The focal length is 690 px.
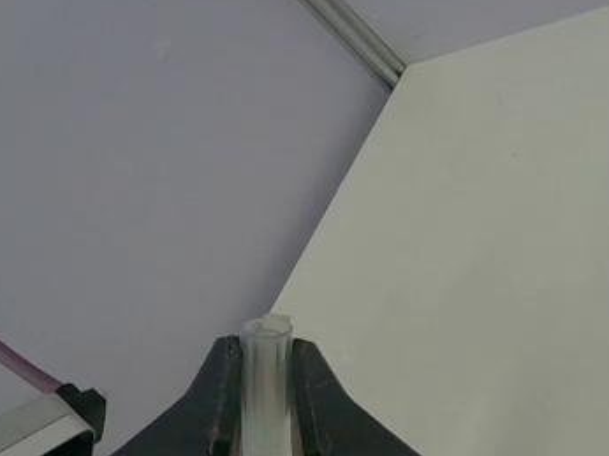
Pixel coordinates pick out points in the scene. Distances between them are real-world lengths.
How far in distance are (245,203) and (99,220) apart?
18.4 centimetres

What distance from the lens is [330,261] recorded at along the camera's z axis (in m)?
0.80

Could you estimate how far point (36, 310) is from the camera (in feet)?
2.31

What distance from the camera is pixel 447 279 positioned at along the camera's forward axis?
0.64m

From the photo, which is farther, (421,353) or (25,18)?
(25,18)

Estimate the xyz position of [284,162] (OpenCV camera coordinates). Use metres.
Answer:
(-0.026, -0.081, 0.878)

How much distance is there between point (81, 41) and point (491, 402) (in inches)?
21.55

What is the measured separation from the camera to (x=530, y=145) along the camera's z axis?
2.195 feet

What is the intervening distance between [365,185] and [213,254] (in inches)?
7.88

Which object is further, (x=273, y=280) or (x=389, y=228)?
(x=273, y=280)

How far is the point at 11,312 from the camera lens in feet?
2.26

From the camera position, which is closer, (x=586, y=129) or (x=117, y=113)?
(x=586, y=129)

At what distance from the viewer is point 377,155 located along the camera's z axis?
866 millimetres

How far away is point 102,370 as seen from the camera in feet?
2.44

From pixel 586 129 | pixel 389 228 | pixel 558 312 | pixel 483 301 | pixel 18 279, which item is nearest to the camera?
pixel 558 312

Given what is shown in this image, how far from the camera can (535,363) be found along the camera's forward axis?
510mm

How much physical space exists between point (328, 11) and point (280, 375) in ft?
2.69

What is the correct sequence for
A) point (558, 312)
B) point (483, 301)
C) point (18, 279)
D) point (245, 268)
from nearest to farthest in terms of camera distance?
1. point (558, 312)
2. point (483, 301)
3. point (18, 279)
4. point (245, 268)

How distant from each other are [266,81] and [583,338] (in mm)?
515

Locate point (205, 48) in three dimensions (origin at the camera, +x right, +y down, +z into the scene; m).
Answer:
(-0.117, -0.210, 0.817)

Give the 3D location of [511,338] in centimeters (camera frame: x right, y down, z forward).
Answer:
(16.1, 8.7, 54.1)

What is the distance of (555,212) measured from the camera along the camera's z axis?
0.59 meters

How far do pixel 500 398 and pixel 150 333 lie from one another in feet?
1.36
